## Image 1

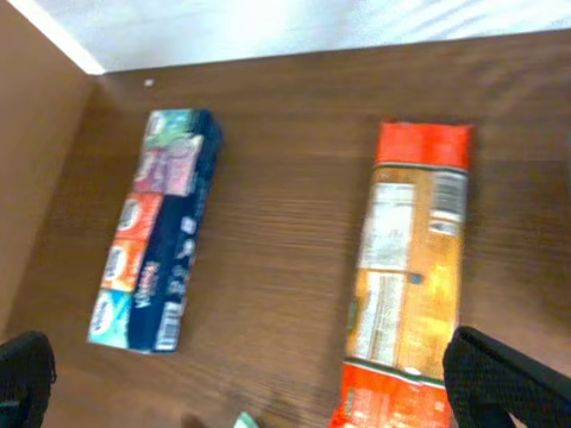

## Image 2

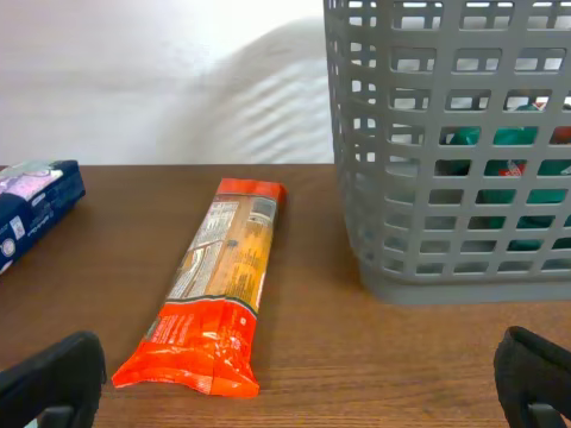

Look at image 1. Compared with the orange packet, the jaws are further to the left in the image.
